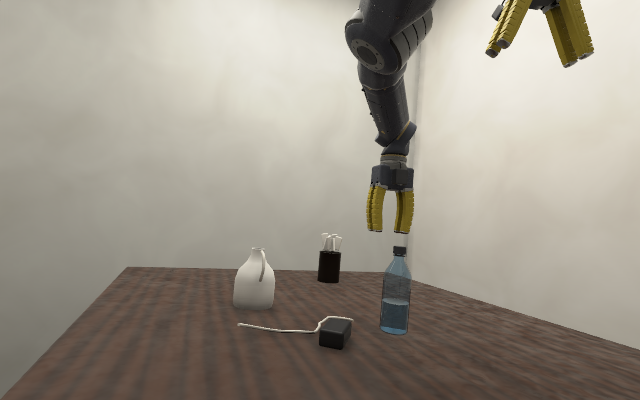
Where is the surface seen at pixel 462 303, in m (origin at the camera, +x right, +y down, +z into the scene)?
(0.500, 0.363, 1.161)

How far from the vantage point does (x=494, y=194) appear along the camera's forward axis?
1641mm

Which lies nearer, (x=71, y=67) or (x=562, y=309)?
(x=562, y=309)

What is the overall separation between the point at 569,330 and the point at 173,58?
1.967m

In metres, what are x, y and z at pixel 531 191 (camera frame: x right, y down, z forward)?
(0.938, -0.038, 1.467)

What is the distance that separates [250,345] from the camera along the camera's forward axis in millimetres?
630

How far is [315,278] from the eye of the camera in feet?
4.633

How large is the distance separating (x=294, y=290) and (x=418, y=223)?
1.246m

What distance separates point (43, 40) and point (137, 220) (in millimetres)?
899

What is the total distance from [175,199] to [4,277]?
2.456 feet

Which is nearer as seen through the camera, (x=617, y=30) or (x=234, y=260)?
(x=617, y=30)

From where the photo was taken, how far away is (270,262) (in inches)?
73.21

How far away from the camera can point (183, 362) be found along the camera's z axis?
53.7cm

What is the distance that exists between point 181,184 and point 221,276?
645mm

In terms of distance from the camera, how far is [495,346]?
29.17 inches

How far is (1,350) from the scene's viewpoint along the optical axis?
4.609 feet

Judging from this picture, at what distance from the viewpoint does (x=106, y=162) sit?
1.568 meters

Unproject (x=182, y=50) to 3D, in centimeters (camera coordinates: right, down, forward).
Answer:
(-71.1, -77.3, 171.0)

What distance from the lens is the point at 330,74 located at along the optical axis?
6.669 feet

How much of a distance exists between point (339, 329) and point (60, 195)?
1.500m

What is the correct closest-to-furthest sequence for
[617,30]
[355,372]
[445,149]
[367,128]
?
[355,372]
[617,30]
[445,149]
[367,128]

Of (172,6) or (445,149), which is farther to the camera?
(445,149)

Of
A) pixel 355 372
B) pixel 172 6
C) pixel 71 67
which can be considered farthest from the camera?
pixel 172 6
